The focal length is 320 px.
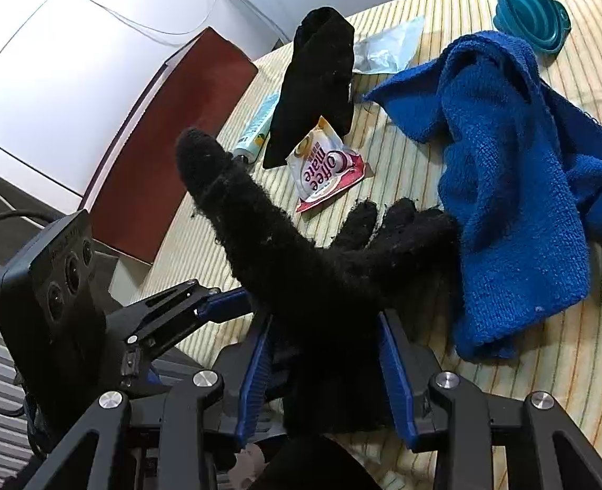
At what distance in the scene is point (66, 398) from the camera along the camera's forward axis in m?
0.10

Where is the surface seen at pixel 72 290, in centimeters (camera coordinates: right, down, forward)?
(-11.1, 2.3, 13.0)

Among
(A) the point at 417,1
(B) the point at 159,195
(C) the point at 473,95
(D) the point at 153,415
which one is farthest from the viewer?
(B) the point at 159,195

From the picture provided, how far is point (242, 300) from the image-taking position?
194mm

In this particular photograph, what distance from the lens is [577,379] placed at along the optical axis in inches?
3.46

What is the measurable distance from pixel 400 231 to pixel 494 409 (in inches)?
3.73

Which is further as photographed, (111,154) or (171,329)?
(111,154)

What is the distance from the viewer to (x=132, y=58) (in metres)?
0.49

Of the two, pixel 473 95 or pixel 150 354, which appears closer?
pixel 473 95

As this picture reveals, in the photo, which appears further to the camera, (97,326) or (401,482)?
(97,326)

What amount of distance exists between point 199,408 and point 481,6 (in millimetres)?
323

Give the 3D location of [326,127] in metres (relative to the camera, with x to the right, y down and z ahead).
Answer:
(0.017, -0.082, 0.218)

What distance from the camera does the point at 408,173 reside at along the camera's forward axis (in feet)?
0.60

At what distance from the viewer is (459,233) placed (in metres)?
0.13

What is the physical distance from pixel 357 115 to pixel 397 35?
7.8cm

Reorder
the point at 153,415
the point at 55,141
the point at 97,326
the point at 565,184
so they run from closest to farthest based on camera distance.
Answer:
the point at 153,415
the point at 565,184
the point at 97,326
the point at 55,141

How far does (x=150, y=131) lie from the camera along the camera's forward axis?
13.34 inches

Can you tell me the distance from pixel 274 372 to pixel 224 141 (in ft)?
1.01

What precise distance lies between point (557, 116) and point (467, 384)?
0.12 m

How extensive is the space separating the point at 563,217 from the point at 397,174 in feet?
0.36

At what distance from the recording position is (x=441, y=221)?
0.14 metres

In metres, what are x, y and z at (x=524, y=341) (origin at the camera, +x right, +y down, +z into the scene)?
(0.093, 0.042, 0.110)

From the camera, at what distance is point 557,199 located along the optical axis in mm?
92
